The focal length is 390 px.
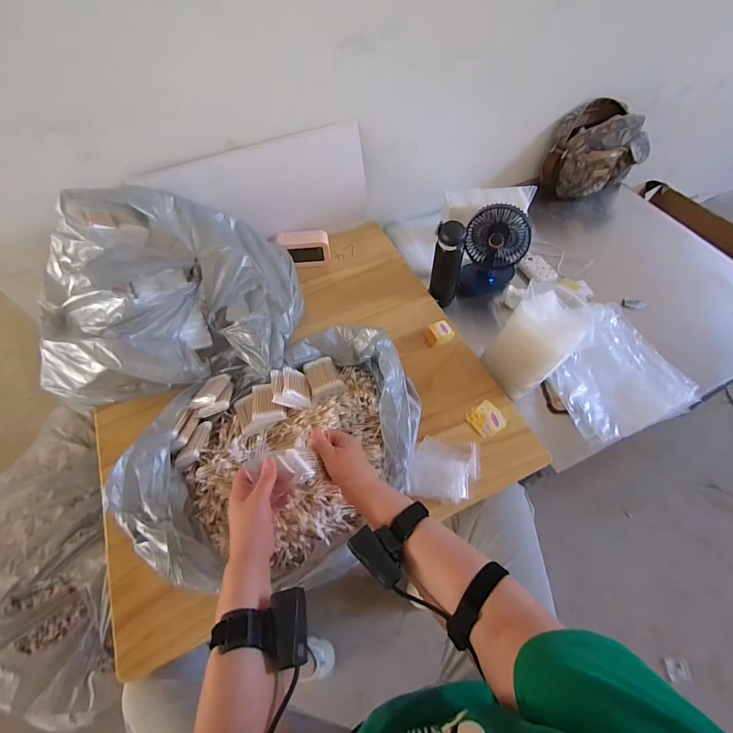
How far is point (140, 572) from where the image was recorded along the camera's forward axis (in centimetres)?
67.0

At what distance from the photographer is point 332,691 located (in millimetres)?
954

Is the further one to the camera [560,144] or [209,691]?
[560,144]

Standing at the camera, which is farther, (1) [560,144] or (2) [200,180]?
(1) [560,144]

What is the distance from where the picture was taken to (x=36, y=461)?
1.153 m

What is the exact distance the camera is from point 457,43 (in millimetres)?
933

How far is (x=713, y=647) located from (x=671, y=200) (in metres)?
1.404

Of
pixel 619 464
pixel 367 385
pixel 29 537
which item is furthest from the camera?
pixel 619 464

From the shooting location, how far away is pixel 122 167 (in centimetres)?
79.0

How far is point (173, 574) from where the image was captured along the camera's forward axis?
0.550m

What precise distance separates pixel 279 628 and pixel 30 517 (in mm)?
1083

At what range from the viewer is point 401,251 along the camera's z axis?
1.098m

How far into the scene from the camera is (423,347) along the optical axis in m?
0.881

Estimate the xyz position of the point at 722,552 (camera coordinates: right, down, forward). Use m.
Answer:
(1.017, 0.531, 1.125)

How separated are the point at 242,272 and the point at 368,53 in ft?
1.815

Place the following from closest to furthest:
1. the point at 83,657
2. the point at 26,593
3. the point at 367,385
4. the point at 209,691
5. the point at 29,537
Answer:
1. the point at 209,691
2. the point at 367,385
3. the point at 83,657
4. the point at 26,593
5. the point at 29,537

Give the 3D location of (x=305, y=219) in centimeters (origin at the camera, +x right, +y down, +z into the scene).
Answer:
(-15.3, -36.8, 98.3)

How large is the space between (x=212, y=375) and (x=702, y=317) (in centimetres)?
126.5

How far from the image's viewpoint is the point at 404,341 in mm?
884

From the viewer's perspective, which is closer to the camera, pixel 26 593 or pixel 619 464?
pixel 26 593

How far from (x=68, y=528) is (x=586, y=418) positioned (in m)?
1.352

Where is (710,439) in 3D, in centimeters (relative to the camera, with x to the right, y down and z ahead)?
(114.0, 24.2, 130.4)

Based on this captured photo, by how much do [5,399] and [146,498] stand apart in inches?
52.56
